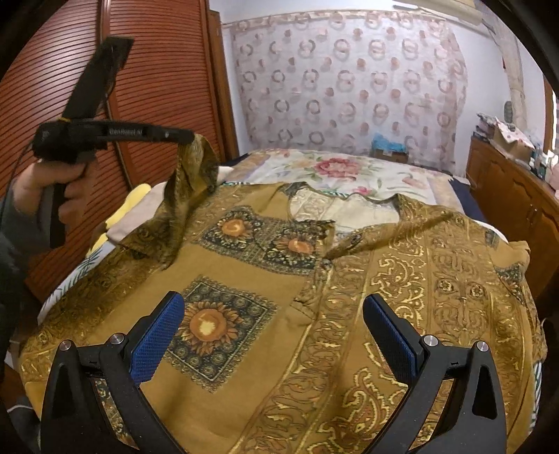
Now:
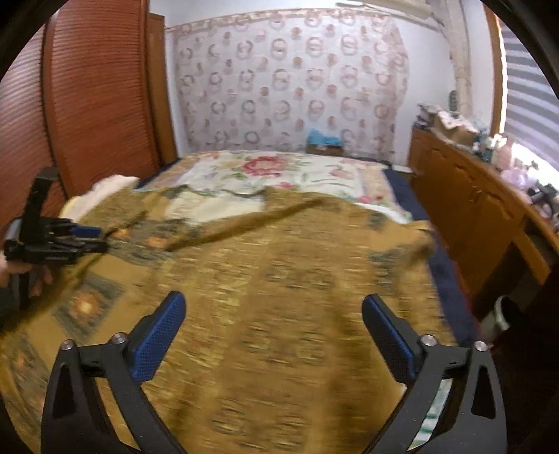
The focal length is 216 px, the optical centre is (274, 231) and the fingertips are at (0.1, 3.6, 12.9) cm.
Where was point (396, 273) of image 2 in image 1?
[521, 287]
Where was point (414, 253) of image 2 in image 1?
[524, 270]
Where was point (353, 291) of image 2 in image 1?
[499, 302]
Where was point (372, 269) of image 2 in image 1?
[502, 283]
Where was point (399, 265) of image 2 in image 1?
[521, 280]
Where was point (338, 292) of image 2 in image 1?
[489, 303]
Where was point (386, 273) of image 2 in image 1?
[517, 287]
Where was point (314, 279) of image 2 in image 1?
[471, 291]
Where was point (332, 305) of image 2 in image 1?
[488, 313]
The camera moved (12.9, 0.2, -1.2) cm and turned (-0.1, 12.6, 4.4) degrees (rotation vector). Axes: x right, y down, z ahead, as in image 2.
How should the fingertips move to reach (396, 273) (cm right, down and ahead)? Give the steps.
In image 1: (521, 287)
Lens distortion: too large to triangulate
Estimated depth ≈ 17.7 cm
Right of the camera ≈ 11.5 cm
Down from the camera ≈ 3.9 cm
From the fingertips = (right, down, depth) - fingertips = (11.5, 3.9, 17.7) - (0.1, 3.6, 12.9) = (11.4, 0.3, 4.8) cm
Between the fingers? no
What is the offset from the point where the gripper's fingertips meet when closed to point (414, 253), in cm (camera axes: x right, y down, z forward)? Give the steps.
In image 1: (524, 270)
Lens distortion: too large to triangulate
Estimated depth ≈ 19.6 cm
Right of the camera ≈ 15.0 cm
Down from the camera ≈ 2.3 cm
From the fingertips = (right, down, depth) - fingertips = (15.0, 2.3, 19.6) - (0.1, 3.6, 12.9) = (14.9, -1.3, 6.7) cm
Between the fingers? no
